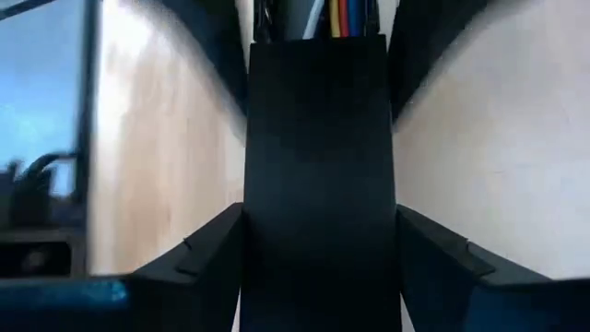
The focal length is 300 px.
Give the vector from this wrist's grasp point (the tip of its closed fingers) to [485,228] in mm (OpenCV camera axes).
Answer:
(73, 9, 19)

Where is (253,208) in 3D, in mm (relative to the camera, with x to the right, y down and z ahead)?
(-12, 13, 91)

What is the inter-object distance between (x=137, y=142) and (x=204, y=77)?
0.211ft

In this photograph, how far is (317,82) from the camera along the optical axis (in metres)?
0.098

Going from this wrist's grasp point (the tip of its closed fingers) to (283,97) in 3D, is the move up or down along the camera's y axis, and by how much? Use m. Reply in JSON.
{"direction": "up", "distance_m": 0.041}

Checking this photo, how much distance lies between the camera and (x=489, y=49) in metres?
0.147

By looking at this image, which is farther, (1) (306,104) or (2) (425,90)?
(2) (425,90)

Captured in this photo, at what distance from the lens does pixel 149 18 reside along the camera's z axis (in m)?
0.232

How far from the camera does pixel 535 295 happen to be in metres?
0.047

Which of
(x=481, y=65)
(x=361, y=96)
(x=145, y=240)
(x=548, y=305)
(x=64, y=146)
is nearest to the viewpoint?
(x=548, y=305)

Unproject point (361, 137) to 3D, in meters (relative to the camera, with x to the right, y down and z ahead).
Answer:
(0.022, -0.009, 0.092)

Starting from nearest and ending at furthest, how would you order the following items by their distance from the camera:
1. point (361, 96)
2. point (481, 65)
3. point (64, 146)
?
1. point (361, 96)
2. point (481, 65)
3. point (64, 146)

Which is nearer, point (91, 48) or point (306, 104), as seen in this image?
point (306, 104)

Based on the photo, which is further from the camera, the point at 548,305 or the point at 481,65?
the point at 481,65

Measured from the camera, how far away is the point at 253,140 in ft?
0.317

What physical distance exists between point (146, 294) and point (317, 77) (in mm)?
80

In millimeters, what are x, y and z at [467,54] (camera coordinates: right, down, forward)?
(89, -56, 150)

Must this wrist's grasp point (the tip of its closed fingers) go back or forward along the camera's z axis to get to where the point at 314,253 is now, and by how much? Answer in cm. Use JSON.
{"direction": "back", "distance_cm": 2.4}

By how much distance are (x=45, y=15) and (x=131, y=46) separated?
0.418 feet

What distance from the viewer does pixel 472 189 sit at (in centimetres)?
13.3

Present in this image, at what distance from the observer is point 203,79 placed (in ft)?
0.657

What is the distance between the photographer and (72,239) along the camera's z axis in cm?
19.3

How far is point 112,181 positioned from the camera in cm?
20.2

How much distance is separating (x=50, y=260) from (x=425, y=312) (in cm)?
20.5

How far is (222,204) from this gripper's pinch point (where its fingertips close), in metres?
0.080

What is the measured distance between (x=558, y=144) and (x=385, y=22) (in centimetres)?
10.4

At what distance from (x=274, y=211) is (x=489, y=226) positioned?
10.0 cm
